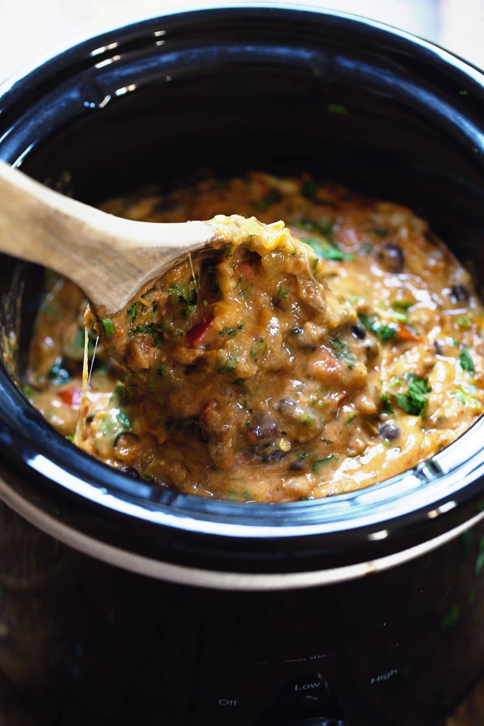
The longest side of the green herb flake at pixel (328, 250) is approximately 24 millimetres.
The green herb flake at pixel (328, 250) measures 11 millimetres across.
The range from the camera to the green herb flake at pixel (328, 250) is 562 millimetres.
